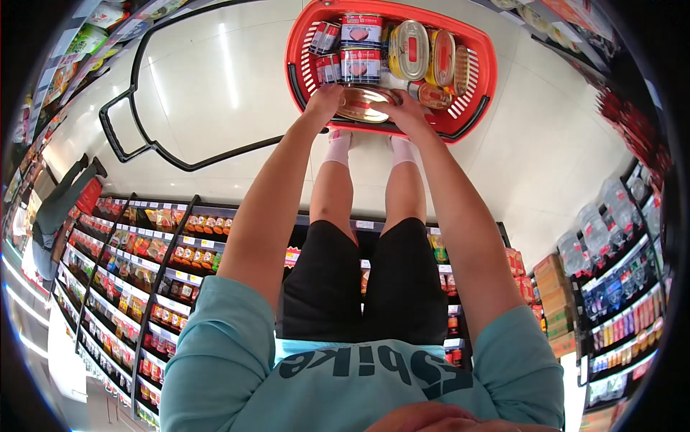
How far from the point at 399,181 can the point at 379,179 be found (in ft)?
1.21

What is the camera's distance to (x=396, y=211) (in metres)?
0.59

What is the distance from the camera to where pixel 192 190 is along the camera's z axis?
124.7 cm

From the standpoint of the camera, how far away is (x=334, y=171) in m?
0.67

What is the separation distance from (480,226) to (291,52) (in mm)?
488

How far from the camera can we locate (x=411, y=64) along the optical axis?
1.181ft

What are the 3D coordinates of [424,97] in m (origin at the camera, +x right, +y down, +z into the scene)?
(0.206, -0.311, 0.461)

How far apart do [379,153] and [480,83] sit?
0.60 m

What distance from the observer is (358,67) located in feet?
1.36

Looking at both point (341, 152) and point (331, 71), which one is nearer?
point (331, 71)

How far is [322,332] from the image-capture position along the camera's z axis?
416 millimetres

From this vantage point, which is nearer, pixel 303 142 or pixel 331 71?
pixel 303 142

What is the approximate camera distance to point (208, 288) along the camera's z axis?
0.681 feet

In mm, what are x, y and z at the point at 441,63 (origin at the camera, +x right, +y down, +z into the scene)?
(225, -357, 363)

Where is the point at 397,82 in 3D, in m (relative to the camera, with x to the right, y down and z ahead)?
(0.136, -0.340, 0.447)

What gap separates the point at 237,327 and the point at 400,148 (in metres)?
0.74

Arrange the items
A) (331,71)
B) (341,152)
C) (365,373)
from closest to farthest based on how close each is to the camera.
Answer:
(365,373), (331,71), (341,152)

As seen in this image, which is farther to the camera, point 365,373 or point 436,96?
point 436,96

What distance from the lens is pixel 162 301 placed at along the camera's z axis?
88.8 centimetres

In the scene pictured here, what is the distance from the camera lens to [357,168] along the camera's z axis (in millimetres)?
1032

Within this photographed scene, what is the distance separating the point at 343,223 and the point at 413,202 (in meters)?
0.20

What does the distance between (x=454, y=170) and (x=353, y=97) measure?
26.8cm

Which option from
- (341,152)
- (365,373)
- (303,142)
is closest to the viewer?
(365,373)
